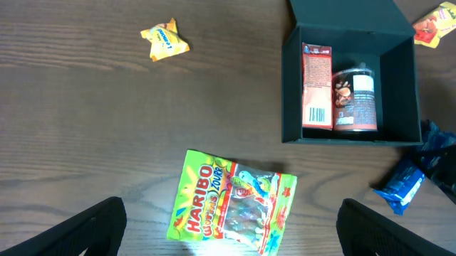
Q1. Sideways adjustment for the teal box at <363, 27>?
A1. Right by 21.6 cm

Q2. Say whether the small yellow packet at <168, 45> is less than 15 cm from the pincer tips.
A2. Nope

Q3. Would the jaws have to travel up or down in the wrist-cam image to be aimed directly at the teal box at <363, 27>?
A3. Up

